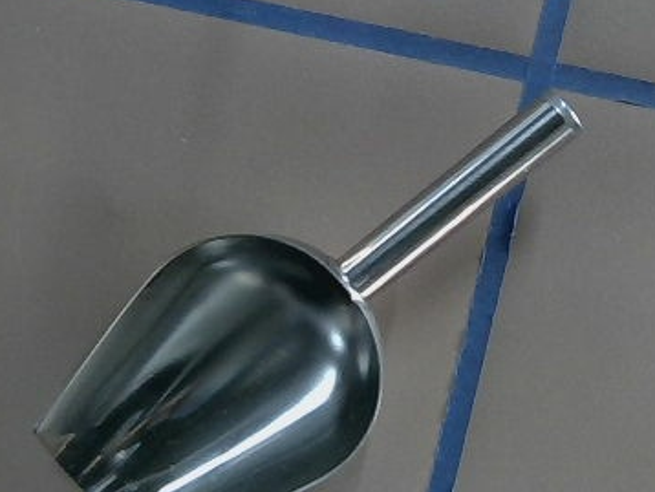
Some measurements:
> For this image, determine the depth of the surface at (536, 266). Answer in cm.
33.6
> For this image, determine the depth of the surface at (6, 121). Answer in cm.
35.2
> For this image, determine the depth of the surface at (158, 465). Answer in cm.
32.2
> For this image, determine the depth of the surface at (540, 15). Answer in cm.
33.5
